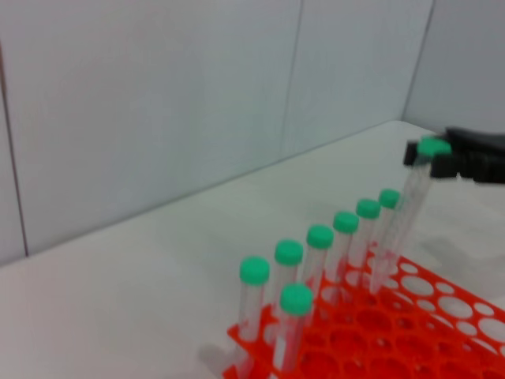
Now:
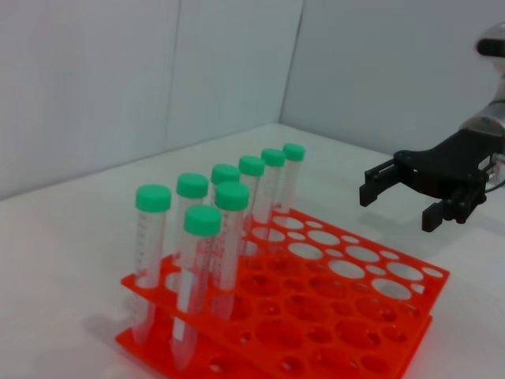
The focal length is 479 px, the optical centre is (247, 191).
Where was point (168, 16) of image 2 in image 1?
[286, 39]
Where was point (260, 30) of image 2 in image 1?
[383, 31]
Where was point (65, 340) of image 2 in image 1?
[184, 367]
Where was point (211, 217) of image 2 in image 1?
[301, 300]
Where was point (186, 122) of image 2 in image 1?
[301, 132]
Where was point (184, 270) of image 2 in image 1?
[277, 336]
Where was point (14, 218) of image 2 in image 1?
[150, 239]
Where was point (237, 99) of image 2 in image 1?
[354, 102]
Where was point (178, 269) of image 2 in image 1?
[276, 322]
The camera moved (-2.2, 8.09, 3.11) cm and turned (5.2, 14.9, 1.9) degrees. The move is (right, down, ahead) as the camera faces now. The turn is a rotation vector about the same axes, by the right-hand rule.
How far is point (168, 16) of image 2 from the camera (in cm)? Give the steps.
Match in image 1: (286, 39)
Lens distortion: small
Without the rotation = (286, 39) rotated by (-5.2, -14.9, -1.9) degrees = (157, 85)
Disparity in y = 85 - 16 = 69 px
Pixels from centre = 85 - 191 = -106 px
Depth = (focal length * move down - pixels from centre * move ahead) / disparity = (479 * 8.09 - (-106) * 3.11) / 69 = (3875.11 - (-329.66)) / 69 = 4204.77 / 69 = 60.9 cm
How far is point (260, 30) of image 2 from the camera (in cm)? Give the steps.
Match in image 1: (383, 31)
Lens distortion: small
Without the rotation = (383, 31) rotated by (-5.2, -14.9, -1.9) degrees = (249, 81)
Disparity in y = 81 - 30 = 51 px
Pixels from centre = 81 - 191 = -110 px
Depth = (focal length * move down - pixels from centre * move ahead) / disparity = (479 * 8.09 - (-110) * 3.11) / 51 = (3875.11 - (-342.1)) / 51 = 4217.21 / 51 = 82.7 cm
